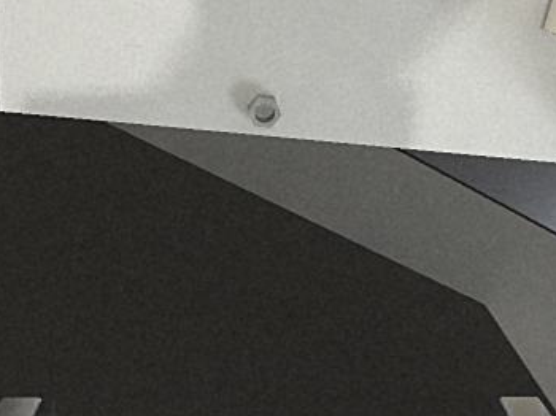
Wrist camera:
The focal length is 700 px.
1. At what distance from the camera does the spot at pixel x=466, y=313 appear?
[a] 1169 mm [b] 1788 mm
a
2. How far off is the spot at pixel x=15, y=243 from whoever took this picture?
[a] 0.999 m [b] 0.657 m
b
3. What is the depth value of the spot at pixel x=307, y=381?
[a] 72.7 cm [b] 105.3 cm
a
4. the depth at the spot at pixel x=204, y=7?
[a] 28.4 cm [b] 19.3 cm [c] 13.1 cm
a
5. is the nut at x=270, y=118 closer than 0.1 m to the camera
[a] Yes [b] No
b
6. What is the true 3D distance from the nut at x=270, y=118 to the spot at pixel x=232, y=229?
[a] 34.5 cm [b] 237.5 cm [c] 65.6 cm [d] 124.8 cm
c
